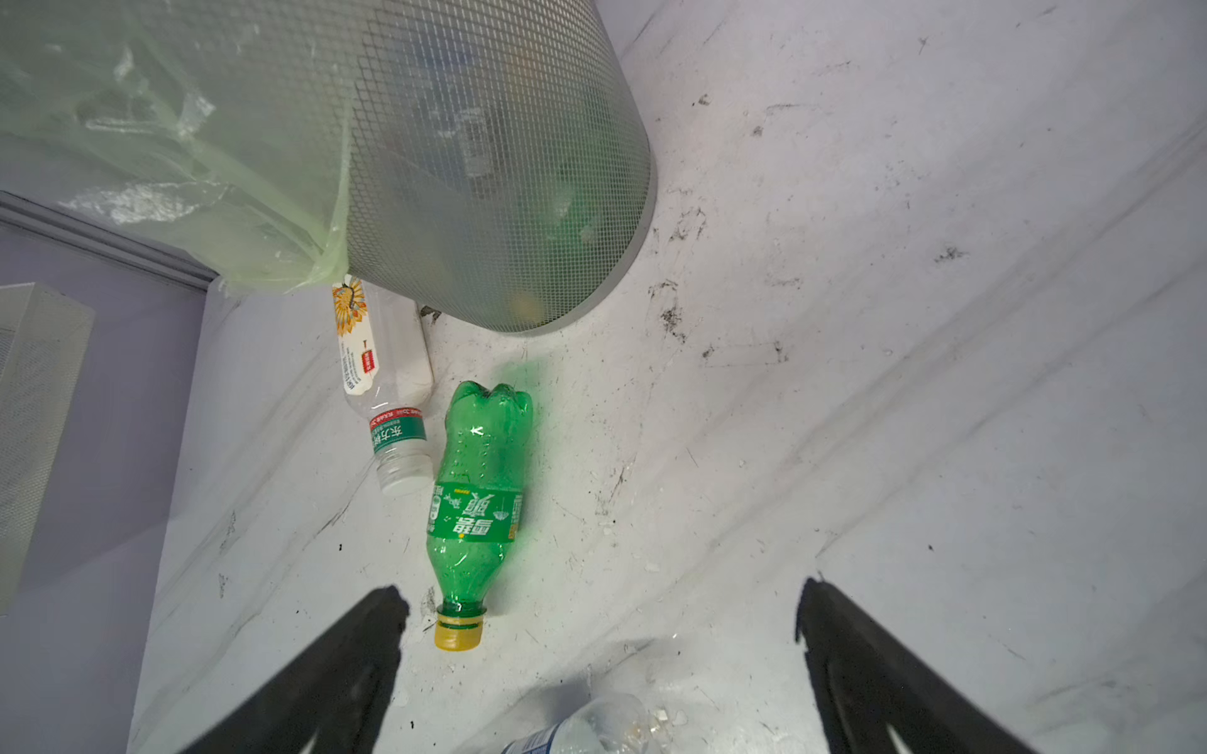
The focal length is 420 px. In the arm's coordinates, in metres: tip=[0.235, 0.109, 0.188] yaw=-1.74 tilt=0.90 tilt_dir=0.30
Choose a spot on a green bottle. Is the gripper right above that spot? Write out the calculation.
Green bottle: pixel (481, 495)
Spot straight below the gripper: (753, 554)
Gap right in the picture ≈ -0.156 m
Gap up in the picture ≈ 0.029 m
Picture right, in the arm's axes = (cos(yaw), sin(yaw)) = (cos(-1.74), sin(-1.74)) = (-0.168, -0.986)
Picture up, in the arm's axes = (-sin(yaw), cos(yaw)) = (0.986, -0.168)
Move = gap right × picture right + gap up × picture up = -0.156 × (-0.168, -0.986) + 0.029 × (0.986, -0.168) = (0.055, 0.149) m
Goal = tip + move = (0.235, 0.109) + (0.055, 0.149) = (0.290, 0.258) m
Length of the move = √(0.055² + 0.149²) = 0.159 m
Lined up (within 0.02 m)? 0.159 ≥ 0.02, so no
